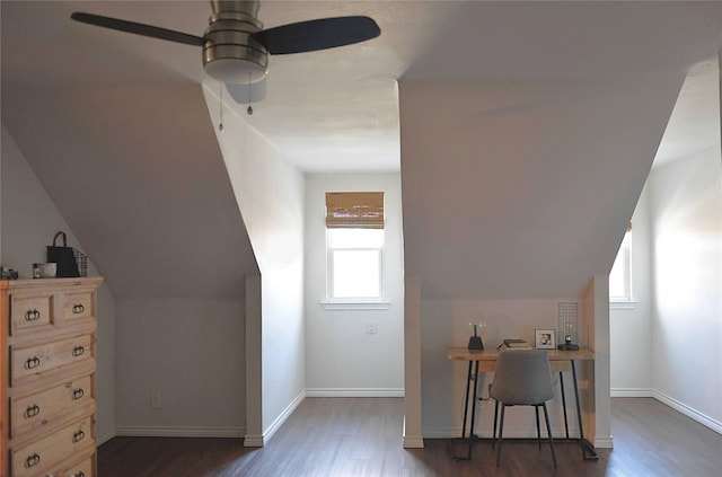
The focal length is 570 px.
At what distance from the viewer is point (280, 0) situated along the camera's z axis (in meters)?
2.22

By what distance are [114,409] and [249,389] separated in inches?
48.0

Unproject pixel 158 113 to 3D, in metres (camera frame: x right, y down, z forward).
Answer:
(-1.24, -0.76, 3.51)

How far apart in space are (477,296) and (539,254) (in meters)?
0.64

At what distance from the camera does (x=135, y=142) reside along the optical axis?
3684 millimetres

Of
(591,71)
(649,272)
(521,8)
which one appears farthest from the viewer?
(649,272)

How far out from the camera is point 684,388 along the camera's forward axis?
18.0 ft

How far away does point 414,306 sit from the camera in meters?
4.52

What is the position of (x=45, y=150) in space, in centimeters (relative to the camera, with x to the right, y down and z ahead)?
(-206, -58, 376)

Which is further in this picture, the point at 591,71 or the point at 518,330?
the point at 518,330

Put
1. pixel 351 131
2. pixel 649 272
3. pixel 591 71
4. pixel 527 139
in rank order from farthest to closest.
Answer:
pixel 649 272, pixel 351 131, pixel 527 139, pixel 591 71

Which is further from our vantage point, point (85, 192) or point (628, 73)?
point (85, 192)

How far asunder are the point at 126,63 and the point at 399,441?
11.2 ft

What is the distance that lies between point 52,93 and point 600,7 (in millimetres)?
2985

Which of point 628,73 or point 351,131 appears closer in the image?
point 628,73

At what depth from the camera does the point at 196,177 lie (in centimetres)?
389

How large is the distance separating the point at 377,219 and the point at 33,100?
3.74 meters

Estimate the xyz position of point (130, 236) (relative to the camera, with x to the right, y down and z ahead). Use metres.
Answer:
(-1.73, -0.02, 4.31)

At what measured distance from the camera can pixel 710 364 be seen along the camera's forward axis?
16.6 feet

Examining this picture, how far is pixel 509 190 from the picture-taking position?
13.1 ft

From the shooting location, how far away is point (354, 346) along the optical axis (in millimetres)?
6402

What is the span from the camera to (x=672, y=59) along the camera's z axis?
115 inches

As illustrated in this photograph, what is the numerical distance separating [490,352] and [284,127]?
2367mm
